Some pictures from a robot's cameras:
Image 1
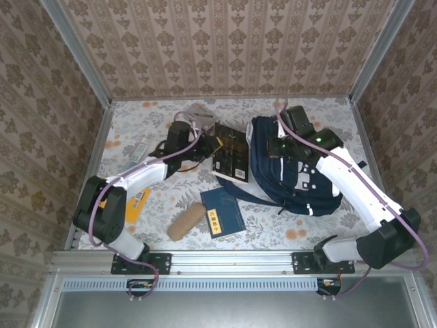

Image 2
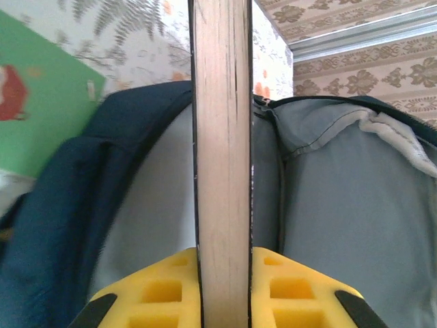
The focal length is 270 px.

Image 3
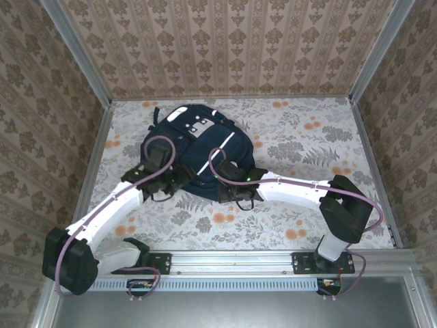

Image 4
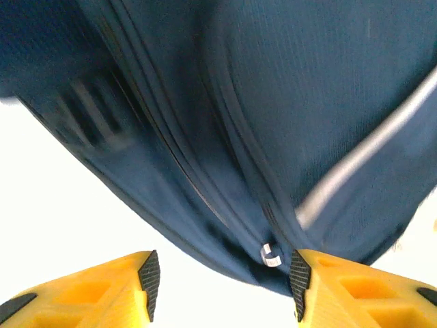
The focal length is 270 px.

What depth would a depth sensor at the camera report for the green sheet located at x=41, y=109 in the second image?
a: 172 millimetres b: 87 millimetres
a
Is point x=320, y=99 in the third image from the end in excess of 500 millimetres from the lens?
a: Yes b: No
b
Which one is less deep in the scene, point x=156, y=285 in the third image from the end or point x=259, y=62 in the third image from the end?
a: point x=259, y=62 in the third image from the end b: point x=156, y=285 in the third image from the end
b
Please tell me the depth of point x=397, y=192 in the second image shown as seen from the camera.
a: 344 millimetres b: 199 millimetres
b
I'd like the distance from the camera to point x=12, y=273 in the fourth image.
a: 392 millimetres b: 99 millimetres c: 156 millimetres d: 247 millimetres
c
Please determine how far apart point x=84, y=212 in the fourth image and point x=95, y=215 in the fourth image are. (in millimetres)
7 millimetres.
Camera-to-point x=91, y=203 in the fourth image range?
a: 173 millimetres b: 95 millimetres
a
